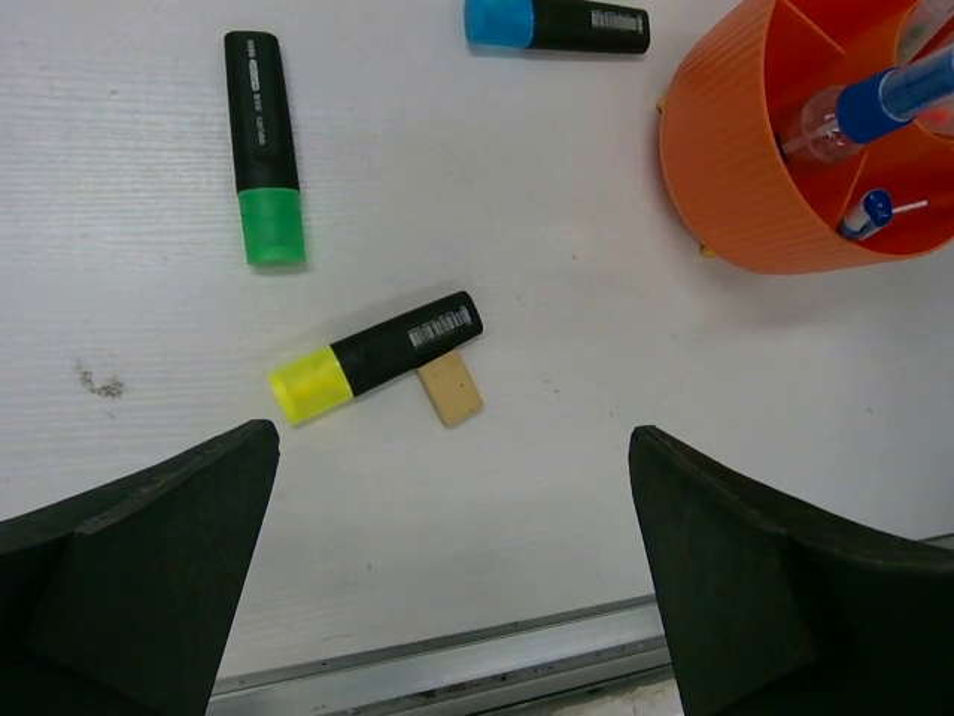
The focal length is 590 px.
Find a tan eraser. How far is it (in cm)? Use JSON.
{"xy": [449, 384], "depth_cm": 28.7}
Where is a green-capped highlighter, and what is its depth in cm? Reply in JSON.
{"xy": [263, 148], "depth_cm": 25.7}
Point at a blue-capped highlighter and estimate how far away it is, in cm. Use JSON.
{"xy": [577, 26], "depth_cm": 30.1}
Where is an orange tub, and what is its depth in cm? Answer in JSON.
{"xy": [772, 52], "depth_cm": 25.8}
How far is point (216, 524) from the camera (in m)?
0.12
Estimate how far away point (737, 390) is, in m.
0.35
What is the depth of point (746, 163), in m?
0.26
